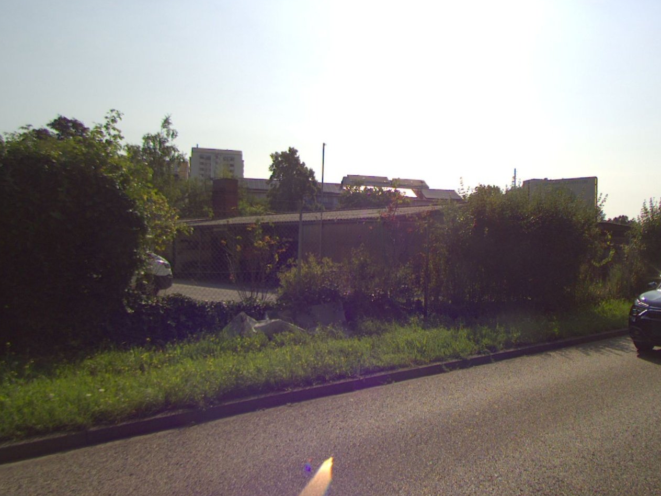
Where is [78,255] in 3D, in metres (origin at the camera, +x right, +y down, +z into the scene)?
(-3.30, 0.10, 6.97)

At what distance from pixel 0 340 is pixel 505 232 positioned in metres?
9.67

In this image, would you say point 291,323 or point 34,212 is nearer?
point 34,212

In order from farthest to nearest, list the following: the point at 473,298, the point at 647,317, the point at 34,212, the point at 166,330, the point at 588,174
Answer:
1. the point at 588,174
2. the point at 473,298
3. the point at 647,317
4. the point at 166,330
5. the point at 34,212

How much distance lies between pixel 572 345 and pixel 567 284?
11.1ft

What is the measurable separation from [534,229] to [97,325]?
9312 mm

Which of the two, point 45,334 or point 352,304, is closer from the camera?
point 45,334

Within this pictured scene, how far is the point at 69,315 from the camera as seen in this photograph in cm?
689

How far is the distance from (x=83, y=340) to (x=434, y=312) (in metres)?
6.49

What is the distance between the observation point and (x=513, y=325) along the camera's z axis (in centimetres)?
906

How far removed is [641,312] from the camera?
28.0 feet

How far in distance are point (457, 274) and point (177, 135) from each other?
23.6 metres

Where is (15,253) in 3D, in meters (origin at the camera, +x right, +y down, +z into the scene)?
(-3.79, 0.06, 6.47)

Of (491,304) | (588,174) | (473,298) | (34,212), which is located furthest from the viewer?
(588,174)

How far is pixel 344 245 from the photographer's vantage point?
20199 mm

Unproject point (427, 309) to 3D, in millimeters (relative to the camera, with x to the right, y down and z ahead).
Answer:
(2033, 1224, 10674)

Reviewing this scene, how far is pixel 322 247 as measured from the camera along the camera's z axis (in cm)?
2102

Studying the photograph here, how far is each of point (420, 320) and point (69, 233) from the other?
19.1 feet

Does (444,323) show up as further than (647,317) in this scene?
Yes

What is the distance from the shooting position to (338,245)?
67.2 feet

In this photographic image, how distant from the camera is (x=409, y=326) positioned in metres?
9.22

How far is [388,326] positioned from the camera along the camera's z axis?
8.78 m

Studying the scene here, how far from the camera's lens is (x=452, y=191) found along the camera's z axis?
1115cm
